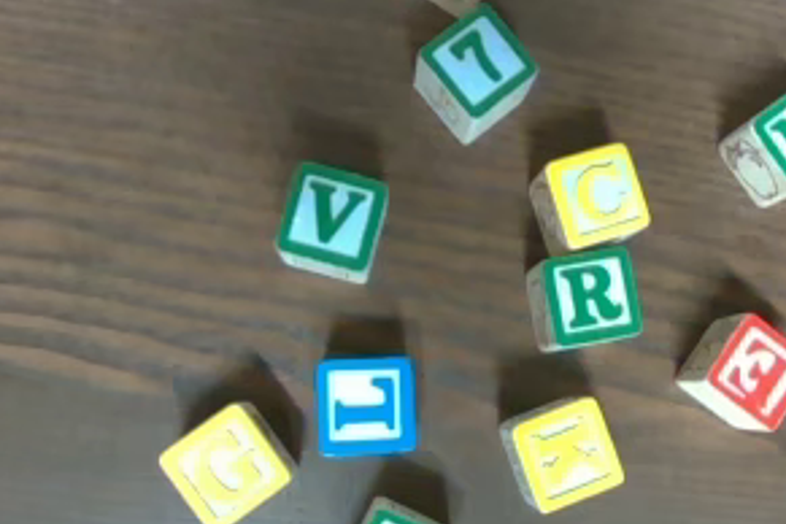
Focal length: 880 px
Can you tell how far the cube seen at (x=225, y=465) is from the camera? Round it. Approximately 27 centimeters.
Verify: width of the cube seen at (x=225, y=465) > 7.5 centimeters? Write 1 for yes and 0 for no. 0
